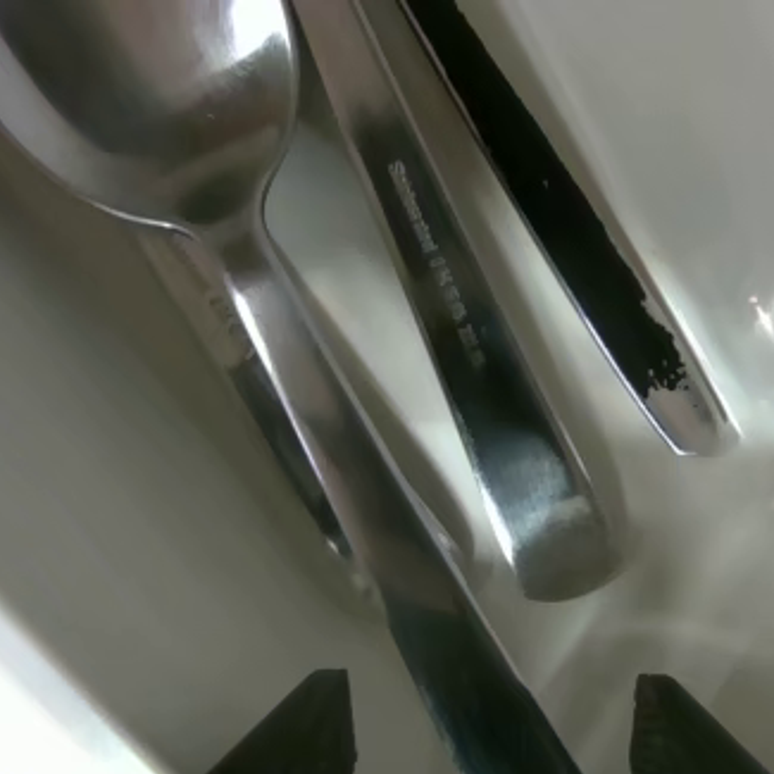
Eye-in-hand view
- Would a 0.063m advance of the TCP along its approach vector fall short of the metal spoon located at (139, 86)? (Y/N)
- N.
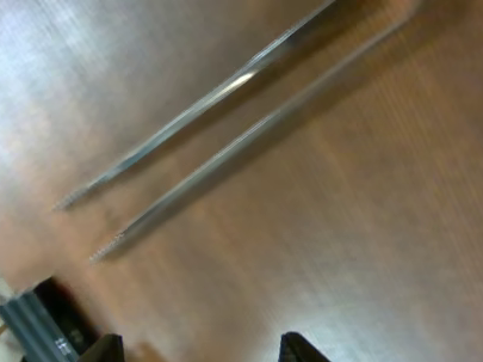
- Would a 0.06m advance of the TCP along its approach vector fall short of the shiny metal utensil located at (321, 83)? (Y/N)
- Y.
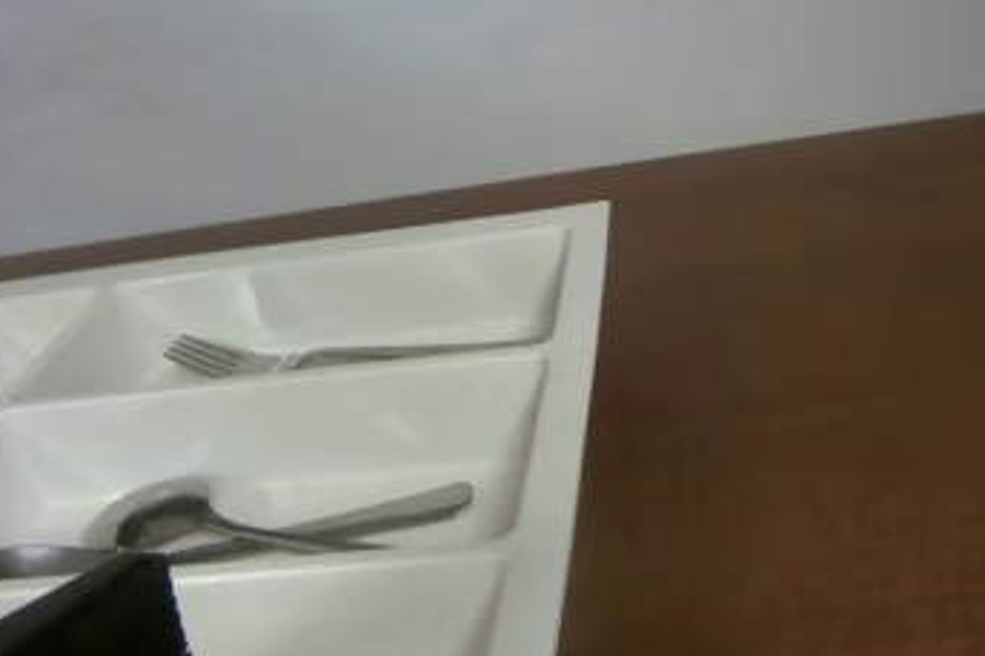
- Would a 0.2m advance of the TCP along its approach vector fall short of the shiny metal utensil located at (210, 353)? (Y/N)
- Y.
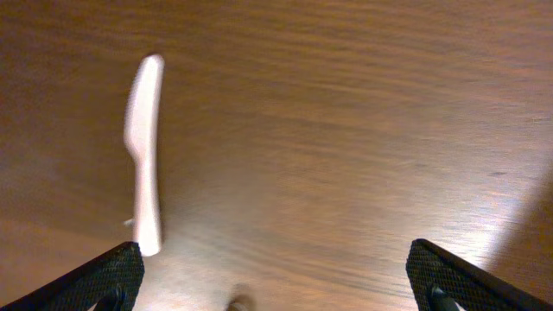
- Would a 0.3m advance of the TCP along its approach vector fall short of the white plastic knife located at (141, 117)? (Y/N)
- N.
